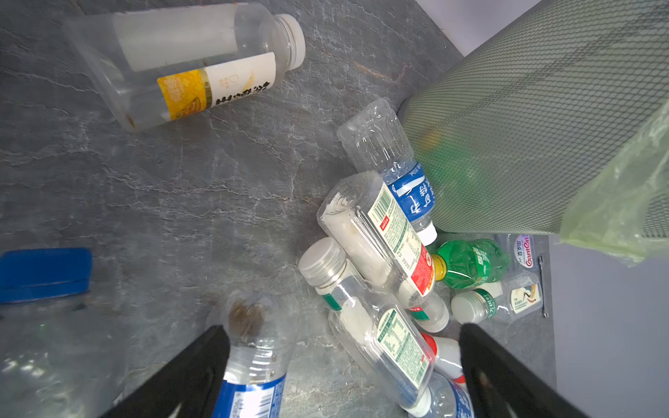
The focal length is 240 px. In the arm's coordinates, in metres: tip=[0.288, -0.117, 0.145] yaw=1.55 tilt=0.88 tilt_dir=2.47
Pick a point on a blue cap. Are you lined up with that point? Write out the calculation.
Blue cap: pixel (63, 276)
Going straight down, the gripper lands at: (249, 296)
Offset right in the picture ≈ -0.099 m
Offset up in the picture ≈ 0.022 m
Picture right, in the arm's axes = (cos(yaw), sin(yaw)) = (cos(1.55), sin(1.55)) = (0.021, 1.000)
Picture up, in the arm's axes = (-sin(yaw), cos(yaw)) = (-1.000, 0.021)
Move = offset right × picture right + offset up × picture up = -0.099 × (0.021, 1.000) + 0.022 × (-1.000, 0.021) = (-0.024, -0.099) m
Target = tip + move = (0.288, -0.117) + (-0.024, -0.099) = (0.264, -0.216) m
Distance to move = √((-0.024)² + (-0.099)²) = 0.102 m
Lined up (within 0.02 m)? 0.102 ≥ 0.02, so no
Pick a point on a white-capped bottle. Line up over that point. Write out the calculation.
White-capped bottle: pixel (175, 61)
Going straight down, the gripper lands at: (249, 296)
Offset right in the picture ≈ -0.067 m
Offset up in the picture ≈ 0.140 m
Picture right, in the arm's axes = (cos(yaw), sin(yaw)) = (cos(1.55), sin(1.55)) = (0.021, 1.000)
Picture up, in the arm's axes = (-sin(yaw), cos(yaw)) = (-1.000, 0.021)
Move = offset right × picture right + offset up × picture up = -0.067 × (0.021, 1.000) + 0.140 × (-1.000, 0.021) = (-0.141, -0.064) m
Target = tip + move = (0.288, -0.117) + (-0.141, -0.064) = (0.147, -0.181) m
Distance to move = √((-0.141)² + (-0.064)²) = 0.155 m
Lined up already (within 0.02 m)? 0.155 ≥ 0.02, so no
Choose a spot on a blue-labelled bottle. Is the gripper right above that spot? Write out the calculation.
Blue-labelled bottle: pixel (373, 137)
Going straight down, the gripper lands at: (249, 296)
Offset right in the picture ≈ 0.095 m
Offset up in the picture ≈ 0.138 m
Picture right, in the arm's axes = (cos(yaw), sin(yaw)) = (cos(1.55), sin(1.55)) = (0.021, 1.000)
Picture up, in the arm's axes = (-sin(yaw), cos(yaw)) = (-1.000, 0.021)
Move = offset right × picture right + offset up × picture up = 0.095 × (0.021, 1.000) + 0.138 × (-1.000, 0.021) = (-0.136, 0.098) m
Target = tip + move = (0.288, -0.117) + (-0.136, 0.098) = (0.152, -0.019) m
Distance to move = √((-0.136)² + 0.098²) = 0.168 m
Lined up (within 0.02 m)? 0.168 ≥ 0.02, so no
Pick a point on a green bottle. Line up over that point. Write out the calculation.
Green bottle: pixel (472, 263)
Going straight down, the gripper lands at: (249, 296)
Offset right in the picture ≈ 0.263 m
Offset up in the picture ≈ 0.019 m
Picture right, in the arm's axes = (cos(yaw), sin(yaw)) = (cos(1.55), sin(1.55)) = (0.021, 1.000)
Picture up, in the arm's axes = (-sin(yaw), cos(yaw)) = (-1.000, 0.021)
Move = offset right × picture right + offset up × picture up = 0.263 × (0.021, 1.000) + 0.019 × (-1.000, 0.021) = (-0.013, 0.263) m
Target = tip + move = (0.288, -0.117) + (-0.013, 0.263) = (0.275, 0.146) m
Distance to move = √((-0.013)² + 0.263²) = 0.263 m
Lined up already (within 0.02 m)? 0.263 ≥ 0.02, so no
